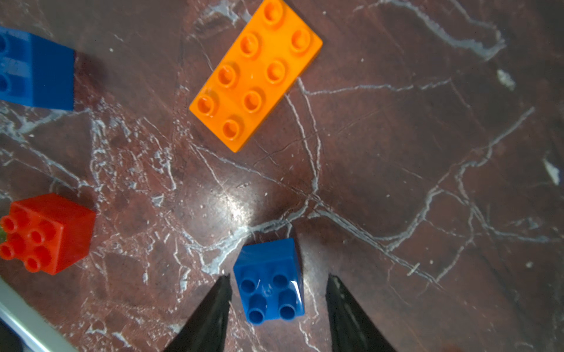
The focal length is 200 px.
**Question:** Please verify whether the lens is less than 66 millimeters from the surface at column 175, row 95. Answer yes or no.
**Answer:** No.

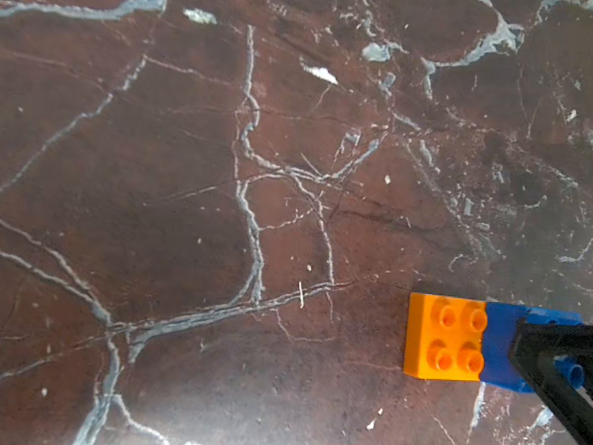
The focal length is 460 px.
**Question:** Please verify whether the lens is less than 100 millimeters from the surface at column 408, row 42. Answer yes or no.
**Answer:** No.

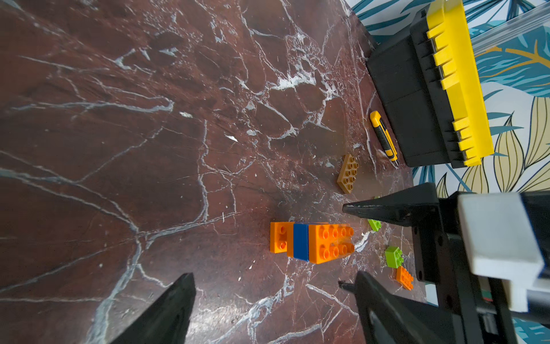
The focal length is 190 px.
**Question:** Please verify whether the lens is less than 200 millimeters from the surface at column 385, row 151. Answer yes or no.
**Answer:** No.

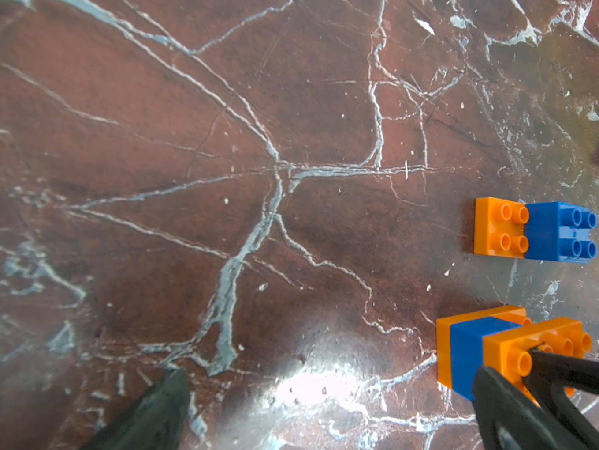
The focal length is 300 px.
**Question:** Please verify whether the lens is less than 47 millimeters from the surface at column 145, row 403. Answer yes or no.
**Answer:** No.

